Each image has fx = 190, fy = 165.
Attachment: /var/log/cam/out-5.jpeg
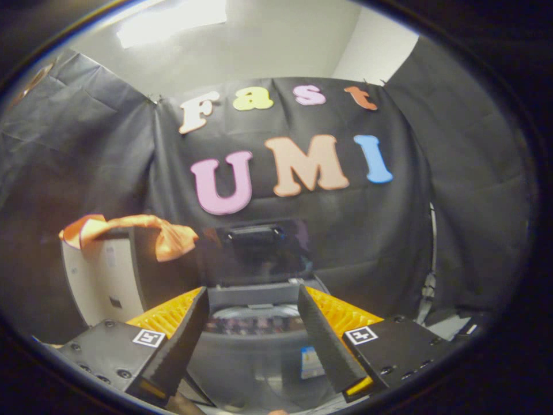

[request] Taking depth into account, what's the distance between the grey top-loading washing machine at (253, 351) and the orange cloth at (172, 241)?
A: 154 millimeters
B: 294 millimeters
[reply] B
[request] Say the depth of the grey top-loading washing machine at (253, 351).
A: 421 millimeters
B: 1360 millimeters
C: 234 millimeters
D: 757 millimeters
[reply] C
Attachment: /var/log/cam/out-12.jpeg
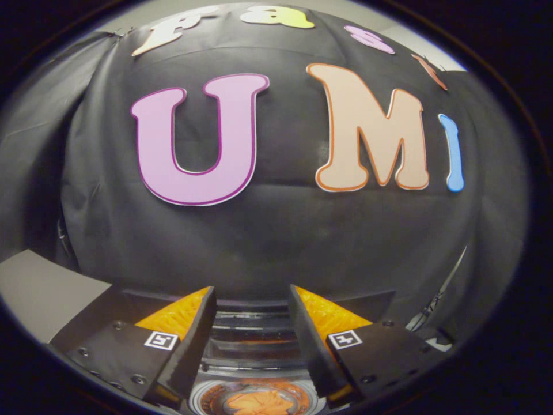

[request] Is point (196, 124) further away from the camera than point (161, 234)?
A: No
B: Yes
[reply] A
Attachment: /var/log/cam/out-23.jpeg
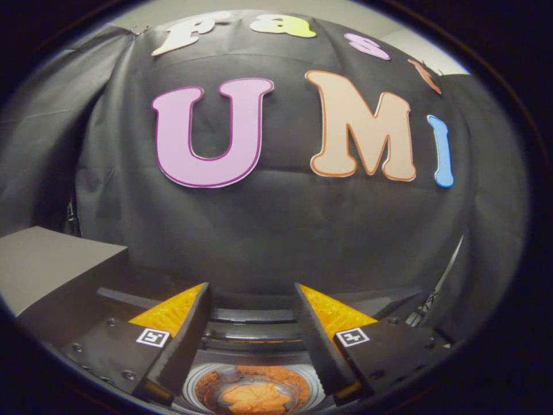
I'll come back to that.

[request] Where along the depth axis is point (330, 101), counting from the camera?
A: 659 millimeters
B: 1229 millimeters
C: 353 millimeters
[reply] C
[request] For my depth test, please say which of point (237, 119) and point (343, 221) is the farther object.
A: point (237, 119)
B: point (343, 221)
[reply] B
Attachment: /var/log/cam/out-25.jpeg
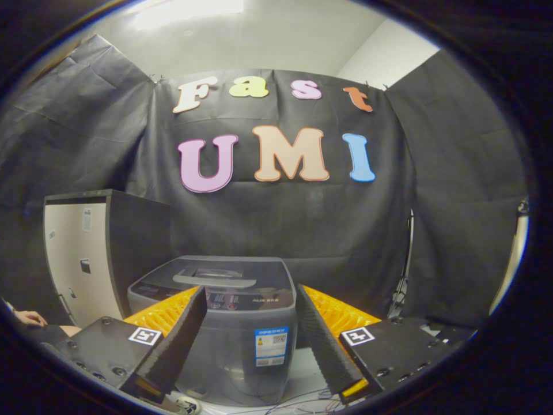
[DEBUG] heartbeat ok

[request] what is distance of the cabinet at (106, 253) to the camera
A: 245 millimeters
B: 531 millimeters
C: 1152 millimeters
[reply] A
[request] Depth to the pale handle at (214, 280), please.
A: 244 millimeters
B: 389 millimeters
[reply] B
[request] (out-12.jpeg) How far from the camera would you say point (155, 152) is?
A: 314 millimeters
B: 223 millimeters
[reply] A
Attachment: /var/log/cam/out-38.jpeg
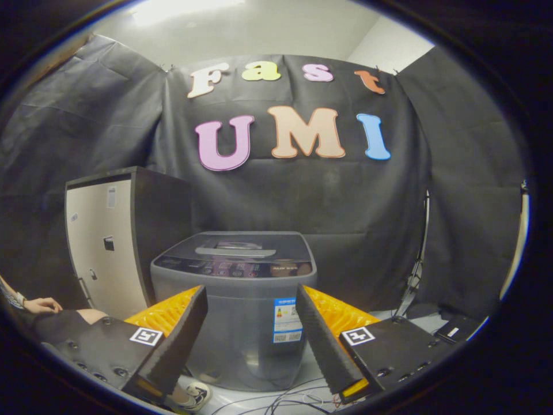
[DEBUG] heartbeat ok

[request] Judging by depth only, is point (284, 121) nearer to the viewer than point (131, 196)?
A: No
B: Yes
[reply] A
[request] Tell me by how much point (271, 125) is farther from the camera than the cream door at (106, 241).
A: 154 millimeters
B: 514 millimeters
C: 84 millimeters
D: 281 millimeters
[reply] B
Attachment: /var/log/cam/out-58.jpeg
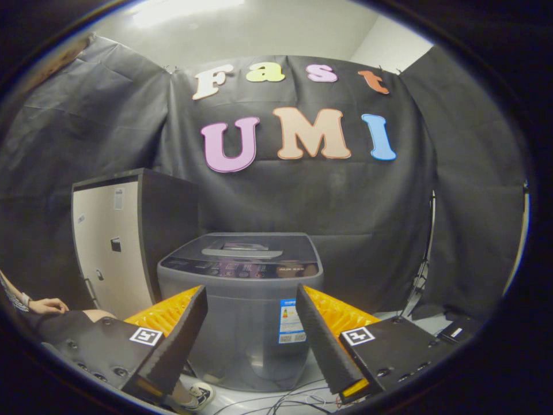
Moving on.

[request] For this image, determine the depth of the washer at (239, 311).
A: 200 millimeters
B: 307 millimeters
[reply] B
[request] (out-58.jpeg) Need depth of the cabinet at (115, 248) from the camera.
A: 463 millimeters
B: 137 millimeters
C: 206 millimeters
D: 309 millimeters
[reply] D
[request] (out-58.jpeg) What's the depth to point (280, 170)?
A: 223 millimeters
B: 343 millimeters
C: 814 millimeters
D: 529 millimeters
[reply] C
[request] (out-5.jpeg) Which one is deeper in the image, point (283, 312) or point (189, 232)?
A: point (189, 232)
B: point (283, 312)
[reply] A
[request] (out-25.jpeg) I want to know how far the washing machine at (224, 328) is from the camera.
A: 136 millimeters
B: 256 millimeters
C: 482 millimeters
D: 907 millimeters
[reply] B
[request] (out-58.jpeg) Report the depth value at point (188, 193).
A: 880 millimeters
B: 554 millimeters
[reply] B
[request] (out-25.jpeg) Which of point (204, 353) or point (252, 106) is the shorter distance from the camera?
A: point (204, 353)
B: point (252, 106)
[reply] A
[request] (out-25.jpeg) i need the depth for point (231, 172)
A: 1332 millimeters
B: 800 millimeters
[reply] B
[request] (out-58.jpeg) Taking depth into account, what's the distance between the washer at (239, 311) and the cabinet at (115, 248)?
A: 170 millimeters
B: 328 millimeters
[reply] B
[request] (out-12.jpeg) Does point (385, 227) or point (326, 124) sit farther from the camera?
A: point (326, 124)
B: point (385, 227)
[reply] B
